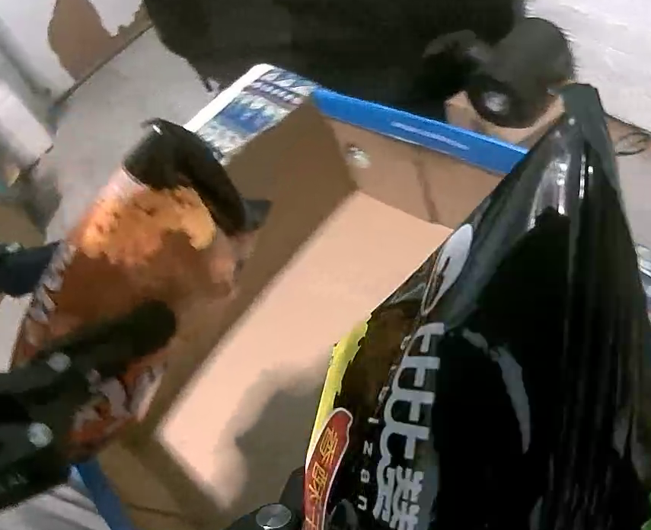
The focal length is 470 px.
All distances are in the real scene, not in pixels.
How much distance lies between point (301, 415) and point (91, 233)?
0.232 metres

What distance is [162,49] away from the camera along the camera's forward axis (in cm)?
187.5

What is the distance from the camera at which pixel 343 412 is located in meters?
0.077

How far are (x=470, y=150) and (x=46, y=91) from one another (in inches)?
97.24

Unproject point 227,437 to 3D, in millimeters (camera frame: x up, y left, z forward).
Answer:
(-126, 78, 333)

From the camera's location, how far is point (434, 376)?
0.193ft

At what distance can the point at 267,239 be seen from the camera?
0.379 metres

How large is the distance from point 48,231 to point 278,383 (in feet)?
4.585

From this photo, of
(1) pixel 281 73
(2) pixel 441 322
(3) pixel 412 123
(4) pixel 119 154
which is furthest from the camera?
(4) pixel 119 154

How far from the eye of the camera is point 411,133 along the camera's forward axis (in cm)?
30.5

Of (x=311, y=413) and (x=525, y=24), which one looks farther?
(x=525, y=24)

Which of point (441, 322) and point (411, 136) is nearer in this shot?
point (441, 322)

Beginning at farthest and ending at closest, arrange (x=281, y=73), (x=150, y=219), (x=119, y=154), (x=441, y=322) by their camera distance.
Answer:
(x=119, y=154), (x=281, y=73), (x=150, y=219), (x=441, y=322)

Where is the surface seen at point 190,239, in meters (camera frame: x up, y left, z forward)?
(0.009, 0.044, 0.147)

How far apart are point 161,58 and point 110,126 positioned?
1.358 ft

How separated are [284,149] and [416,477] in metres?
0.327

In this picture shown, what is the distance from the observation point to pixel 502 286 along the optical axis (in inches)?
2.20

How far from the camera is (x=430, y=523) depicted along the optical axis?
0.175 feet

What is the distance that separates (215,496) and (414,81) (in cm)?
70.2

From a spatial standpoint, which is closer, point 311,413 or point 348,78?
point 311,413

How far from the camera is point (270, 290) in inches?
15.53

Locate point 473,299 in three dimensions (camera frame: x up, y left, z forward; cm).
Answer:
(-0.4, -1.9, 5.8)

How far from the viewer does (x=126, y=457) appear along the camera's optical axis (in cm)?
29.7
